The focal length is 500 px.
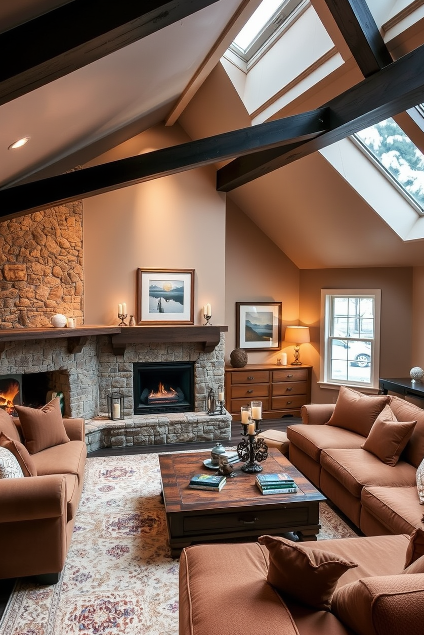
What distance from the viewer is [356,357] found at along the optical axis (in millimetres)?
7152

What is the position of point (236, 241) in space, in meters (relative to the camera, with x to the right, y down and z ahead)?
(0.37, -1.14, 7.52)

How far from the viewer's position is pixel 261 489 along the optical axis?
11.7 ft

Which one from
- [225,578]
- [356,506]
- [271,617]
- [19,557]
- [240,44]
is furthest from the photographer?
[240,44]

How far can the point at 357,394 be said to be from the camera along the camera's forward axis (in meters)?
4.91

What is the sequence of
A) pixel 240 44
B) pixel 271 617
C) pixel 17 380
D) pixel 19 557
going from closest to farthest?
pixel 271 617 < pixel 19 557 < pixel 240 44 < pixel 17 380

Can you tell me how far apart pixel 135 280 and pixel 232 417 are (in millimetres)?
2435

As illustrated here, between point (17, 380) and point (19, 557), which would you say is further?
point (17, 380)

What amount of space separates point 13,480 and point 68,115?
2434 millimetres

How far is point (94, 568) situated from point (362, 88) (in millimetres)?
3825

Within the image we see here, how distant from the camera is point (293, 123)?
4020 mm

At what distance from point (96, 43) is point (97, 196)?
419 cm

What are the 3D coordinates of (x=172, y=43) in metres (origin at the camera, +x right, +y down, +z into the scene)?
(-0.28, -1.93, 3.56)

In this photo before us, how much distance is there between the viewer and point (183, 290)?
6.42 m

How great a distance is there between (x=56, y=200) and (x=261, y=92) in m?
2.36

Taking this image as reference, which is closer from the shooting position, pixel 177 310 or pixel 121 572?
pixel 121 572

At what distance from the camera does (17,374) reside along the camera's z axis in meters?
5.70

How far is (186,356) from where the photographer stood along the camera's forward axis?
254 inches

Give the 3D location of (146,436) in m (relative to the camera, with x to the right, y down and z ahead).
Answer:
(-0.80, 1.45, 6.05)

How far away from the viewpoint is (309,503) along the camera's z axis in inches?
137

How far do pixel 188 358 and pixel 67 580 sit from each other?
3.53 m

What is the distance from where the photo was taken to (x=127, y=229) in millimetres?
6205

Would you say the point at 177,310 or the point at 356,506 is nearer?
the point at 356,506
